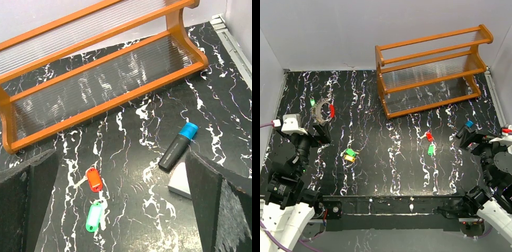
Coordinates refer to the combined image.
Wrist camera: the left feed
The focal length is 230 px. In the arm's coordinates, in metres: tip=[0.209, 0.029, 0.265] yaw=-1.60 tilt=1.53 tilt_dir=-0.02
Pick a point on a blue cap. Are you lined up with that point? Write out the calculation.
Blue cap: at (189, 130)
Where the gripper would land, going straight down: (164, 238)
Gap right in the picture ≈ 0.067 m
Gap up in the picture ≈ 0.182 m
Picture right, in the arm's axes = (cos(yaw), sin(yaw)) = (cos(-1.60), sin(-1.60)) = (-0.029, -1.000)
Picture up, in the arm's axes = (-sin(yaw), cos(yaw)) = (1.000, -0.029)
Move = gap right × picture right + gap up × picture up = 0.067 × (-0.029, -1.000) + 0.182 × (1.000, -0.029) = (0.180, -0.072) m
Target = tip + move = (0.209, 0.029) + (0.180, -0.072) = (0.389, -0.043) m
Distance to move = √(0.180² + (-0.072)²) = 0.194 m
Lined up (within 0.02 m)? 0.194 ≥ 0.02, so no
